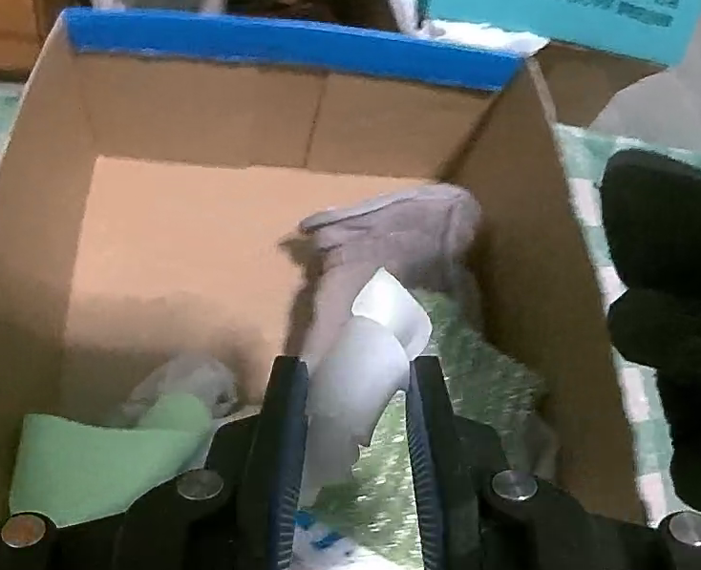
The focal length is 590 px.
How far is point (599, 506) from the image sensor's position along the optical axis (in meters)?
0.196

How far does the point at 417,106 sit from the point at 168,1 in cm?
54.3

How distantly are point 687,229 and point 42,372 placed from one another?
0.832 feet

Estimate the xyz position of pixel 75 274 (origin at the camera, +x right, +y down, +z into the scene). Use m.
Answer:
(-0.145, -0.003, 0.286)

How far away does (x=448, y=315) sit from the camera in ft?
0.762

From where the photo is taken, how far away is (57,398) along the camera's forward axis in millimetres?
258

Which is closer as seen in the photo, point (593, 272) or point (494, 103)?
point (593, 272)

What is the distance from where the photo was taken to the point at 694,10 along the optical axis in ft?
1.769

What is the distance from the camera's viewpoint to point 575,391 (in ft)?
0.715

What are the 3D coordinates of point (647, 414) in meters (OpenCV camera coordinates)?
(0.183, 0.085, 0.326)

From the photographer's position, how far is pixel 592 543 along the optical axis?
6.7 cm

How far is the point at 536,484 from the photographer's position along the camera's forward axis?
0.079 meters

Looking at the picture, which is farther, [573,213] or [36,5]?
[36,5]

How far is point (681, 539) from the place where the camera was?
6.5 centimetres

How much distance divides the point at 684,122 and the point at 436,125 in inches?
41.02

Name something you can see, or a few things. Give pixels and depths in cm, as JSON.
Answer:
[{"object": "open cardboard box", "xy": [260, 114], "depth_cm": 29.0}, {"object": "light green cloth", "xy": [107, 448], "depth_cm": 20.1}, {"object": "white foam sheet", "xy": [365, 352], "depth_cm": 11.7}, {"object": "grey cloth", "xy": [403, 219], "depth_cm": 26.5}, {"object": "sock", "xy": [690, 238], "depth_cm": 12.0}]

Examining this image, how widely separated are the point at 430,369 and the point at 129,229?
23.5 centimetres

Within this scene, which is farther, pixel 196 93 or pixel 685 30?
pixel 685 30
